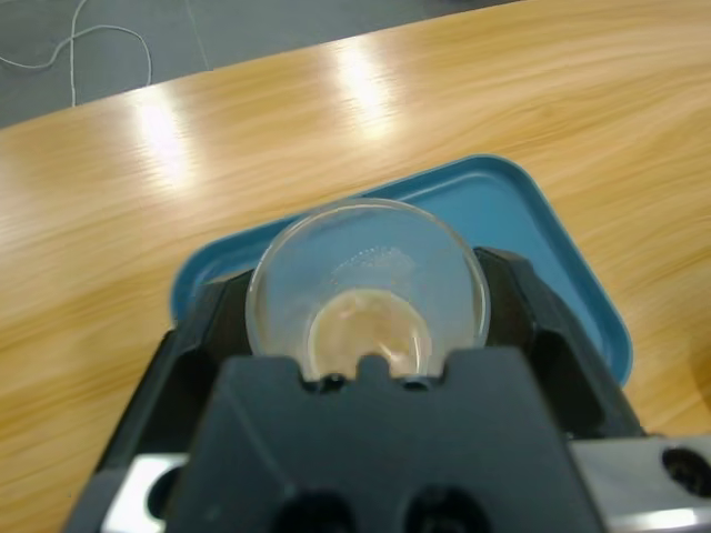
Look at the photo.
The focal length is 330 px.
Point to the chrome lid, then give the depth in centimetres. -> no chrome lid in view
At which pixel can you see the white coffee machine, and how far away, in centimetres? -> can't see any white coffee machine
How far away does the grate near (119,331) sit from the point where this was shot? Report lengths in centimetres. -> not in frame
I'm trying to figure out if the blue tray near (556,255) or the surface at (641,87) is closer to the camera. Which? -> blue tray near (556,255)
